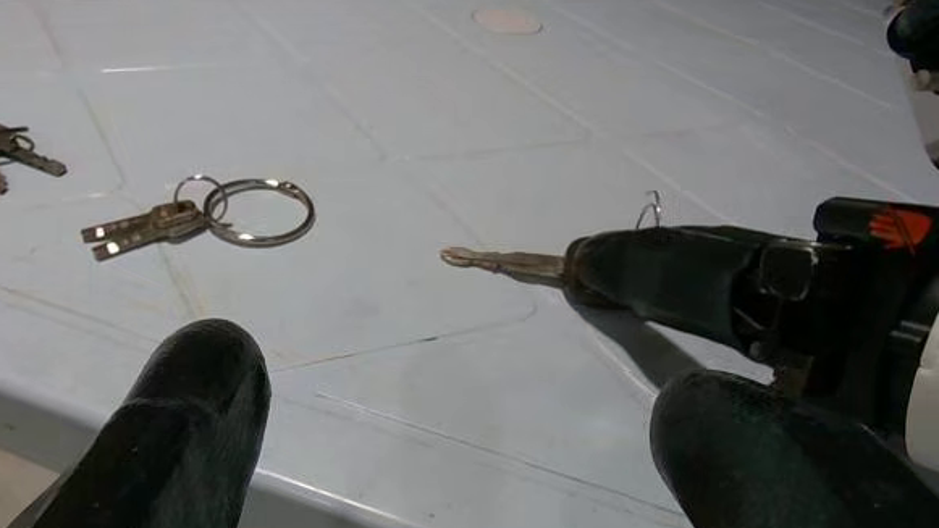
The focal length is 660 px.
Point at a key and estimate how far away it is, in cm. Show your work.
Location: (172, 220)
Opposite edges: (98, 242), (202, 213)
Apparent size = √((202 − 98)² + (242 − 213)²) = 108 px
Physical size ≈ 3.7 cm
Depth = focal length × physical size / apparent size = 660 × 3.7 / 108 = 22.6 cm
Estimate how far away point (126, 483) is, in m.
0.064
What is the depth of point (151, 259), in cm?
22.7
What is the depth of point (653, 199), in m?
0.291
